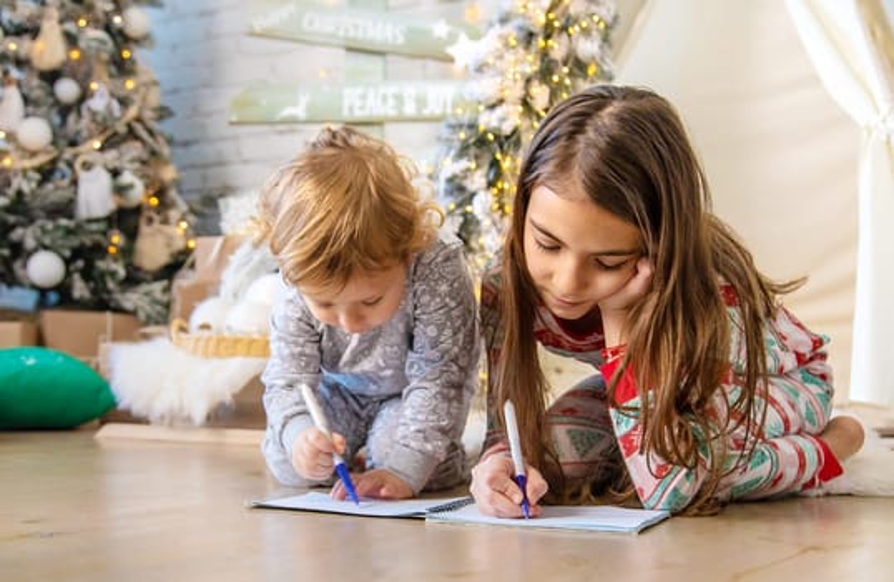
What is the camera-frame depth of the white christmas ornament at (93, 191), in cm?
356.8
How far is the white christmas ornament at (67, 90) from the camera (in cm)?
359.2
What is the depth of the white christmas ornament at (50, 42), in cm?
353.7
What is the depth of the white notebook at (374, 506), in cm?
144.5
